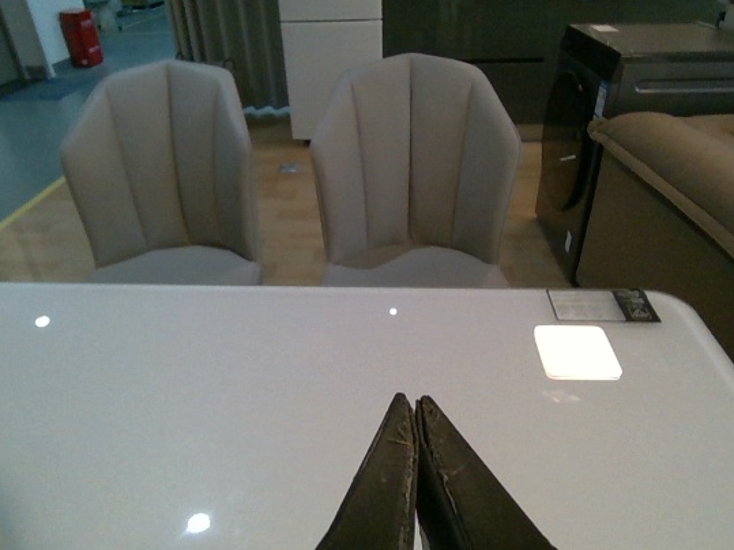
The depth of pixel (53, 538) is 46 cm.
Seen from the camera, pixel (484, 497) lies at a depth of 7 cm.
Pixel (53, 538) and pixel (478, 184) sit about 96 cm from each other.
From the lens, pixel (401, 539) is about 7 cm away.
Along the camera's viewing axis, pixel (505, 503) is 7 cm out.
